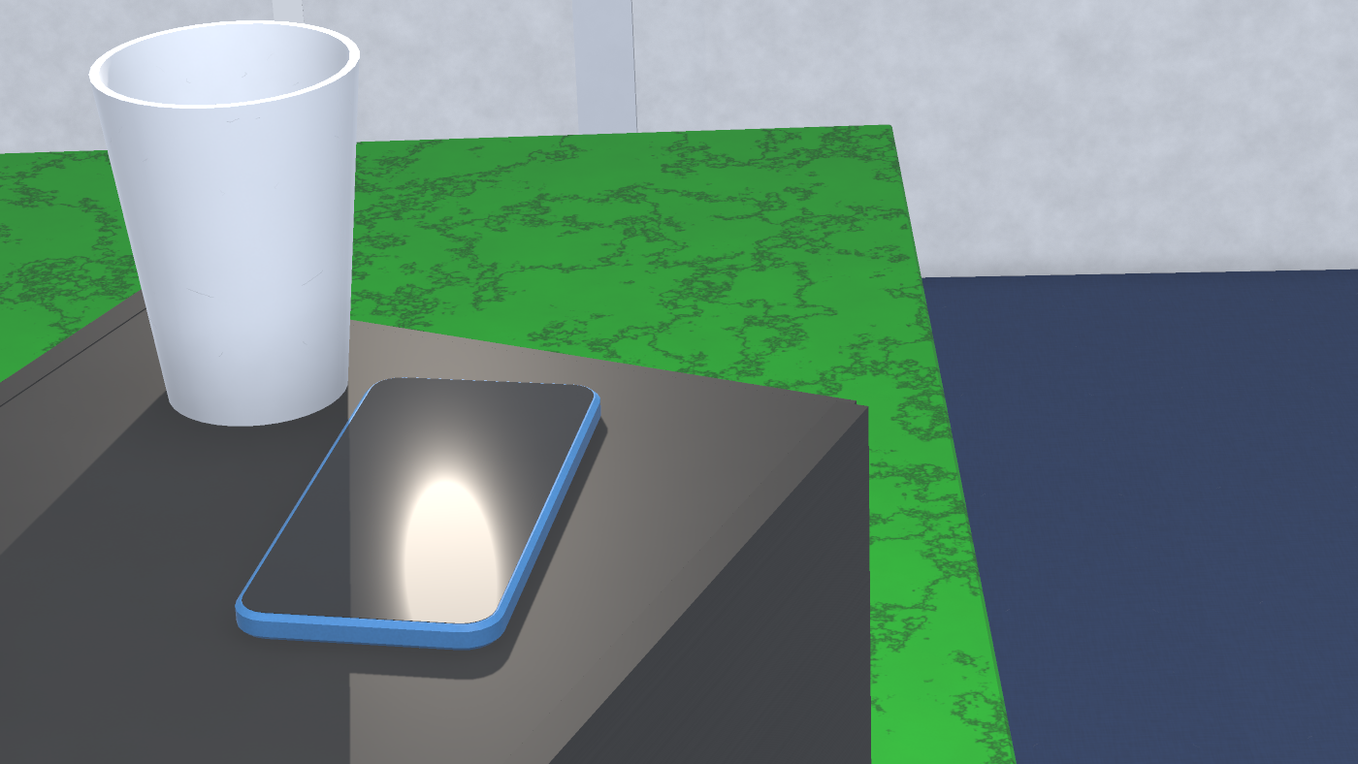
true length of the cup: 5.2 in
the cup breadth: 2.8 in
